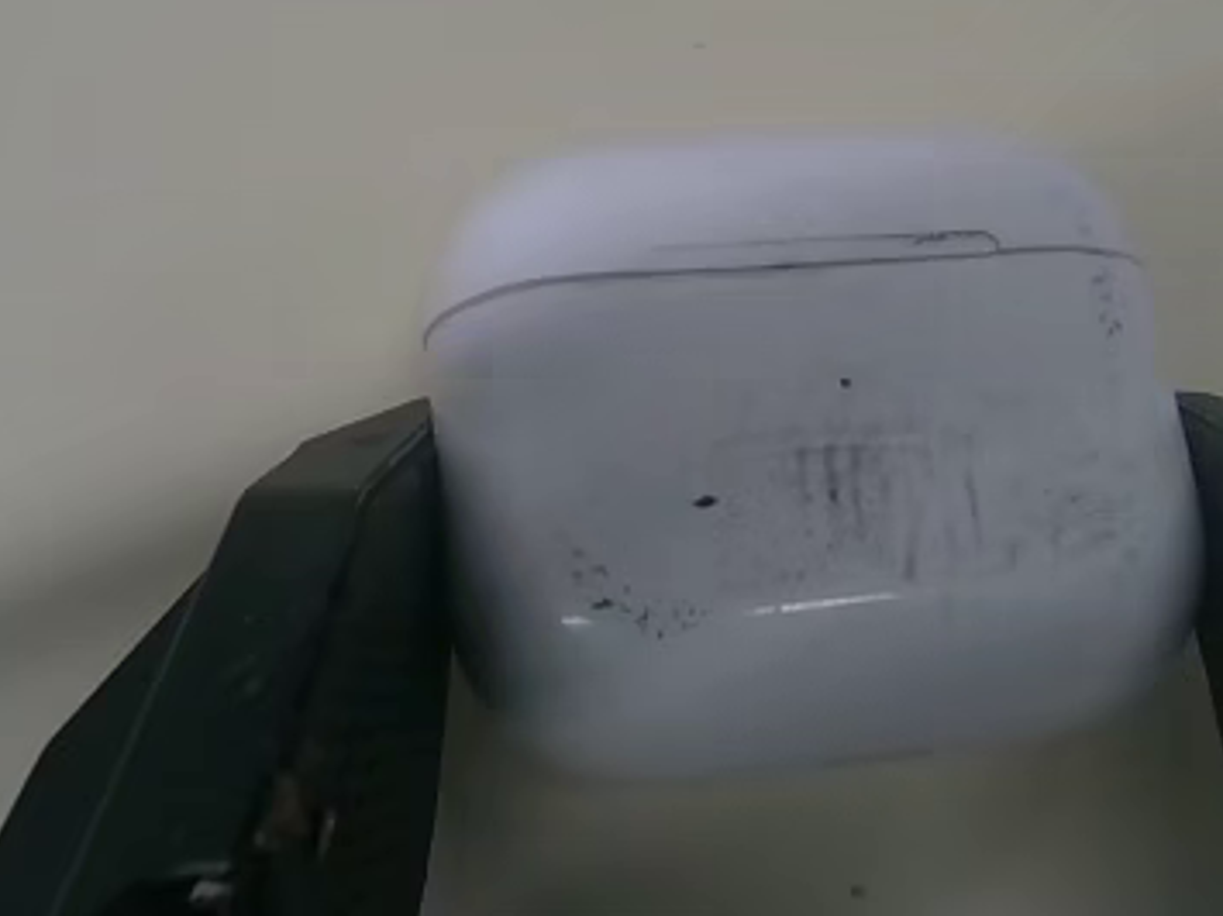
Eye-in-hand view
**How wide is the white earbud case, for grasping purposes (cm)? Tell me briefly.**
A grasp on the white earbud case requires a jaw opening of about 4.9 centimeters.

**please estimate depth for the white earbud case
[cm] Tell me briefly.**
The distance between the lens and the white earbud case is 8.5 centimeters.

